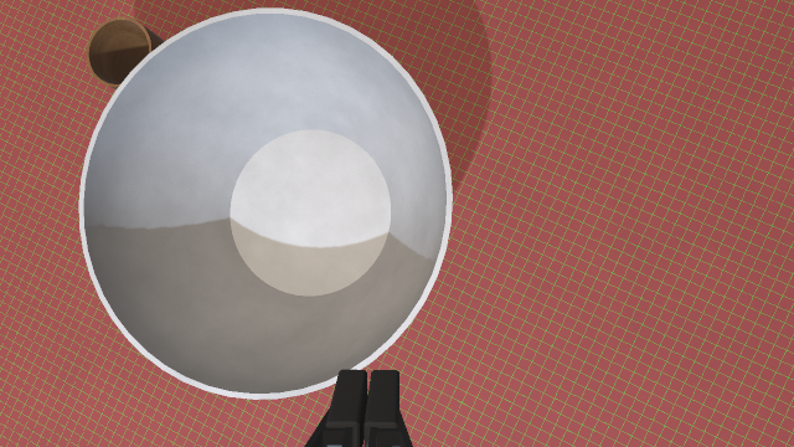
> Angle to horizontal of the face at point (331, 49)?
around 72°
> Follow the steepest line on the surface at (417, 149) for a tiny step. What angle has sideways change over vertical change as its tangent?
around 26°
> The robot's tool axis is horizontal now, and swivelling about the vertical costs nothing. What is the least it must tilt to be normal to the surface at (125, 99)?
around 8°
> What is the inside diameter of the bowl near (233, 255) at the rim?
around 23 centimetres
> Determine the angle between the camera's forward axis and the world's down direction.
around 9°
